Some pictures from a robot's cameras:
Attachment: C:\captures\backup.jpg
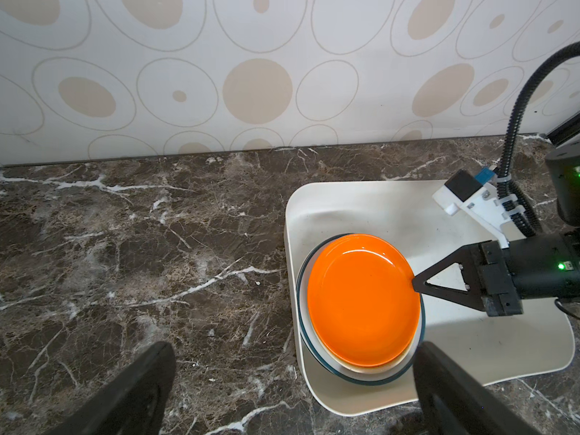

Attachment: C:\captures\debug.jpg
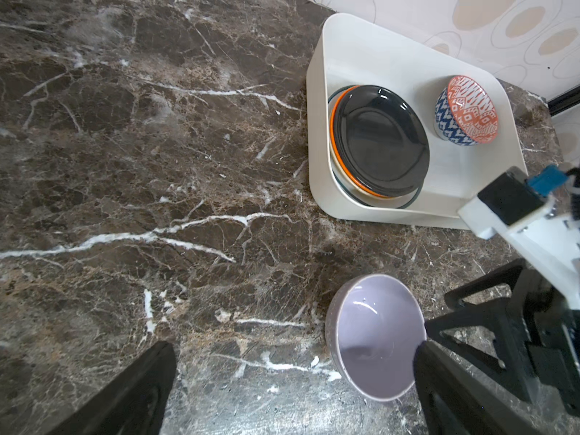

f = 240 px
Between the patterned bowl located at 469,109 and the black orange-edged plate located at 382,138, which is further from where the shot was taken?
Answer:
patterned bowl
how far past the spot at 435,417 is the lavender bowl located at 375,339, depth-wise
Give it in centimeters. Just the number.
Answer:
22.0
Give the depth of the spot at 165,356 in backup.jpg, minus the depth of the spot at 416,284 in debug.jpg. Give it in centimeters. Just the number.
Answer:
-27.0
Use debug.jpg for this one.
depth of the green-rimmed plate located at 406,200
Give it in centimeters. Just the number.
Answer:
33.9
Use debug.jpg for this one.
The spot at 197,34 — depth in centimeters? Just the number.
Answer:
33.0
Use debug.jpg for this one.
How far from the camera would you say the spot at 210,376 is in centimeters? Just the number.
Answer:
24.8
